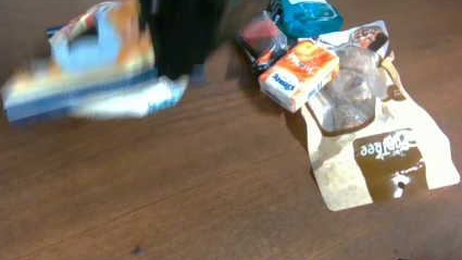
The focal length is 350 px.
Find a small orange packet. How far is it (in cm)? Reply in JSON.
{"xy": [306, 69], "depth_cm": 37.5}
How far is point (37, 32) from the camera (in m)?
0.386
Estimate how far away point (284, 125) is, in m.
0.384
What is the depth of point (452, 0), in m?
0.636
